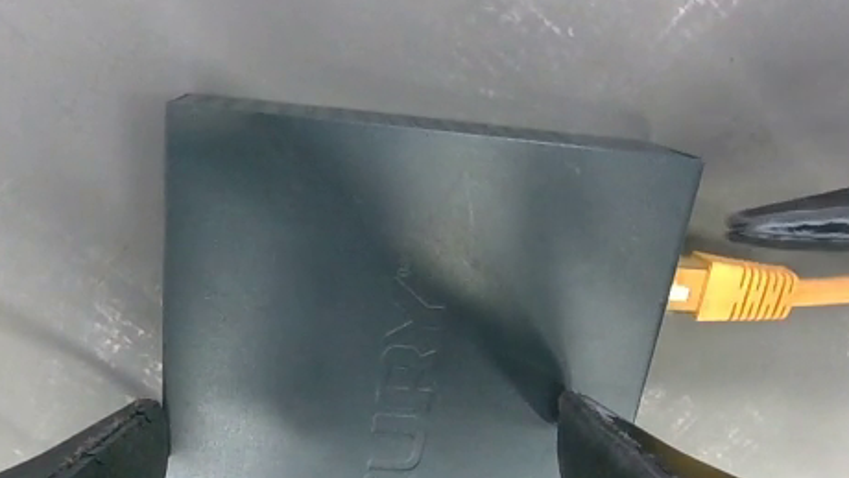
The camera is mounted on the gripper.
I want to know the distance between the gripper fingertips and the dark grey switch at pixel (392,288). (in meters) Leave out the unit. 0.028
